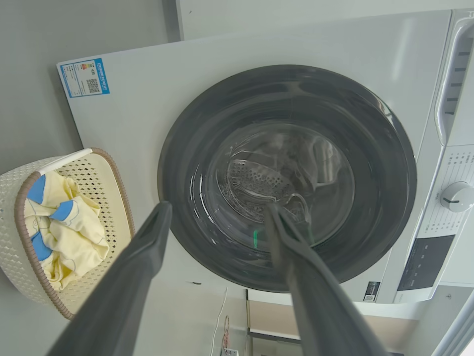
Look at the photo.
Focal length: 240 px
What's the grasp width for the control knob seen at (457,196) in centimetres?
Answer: 5.9
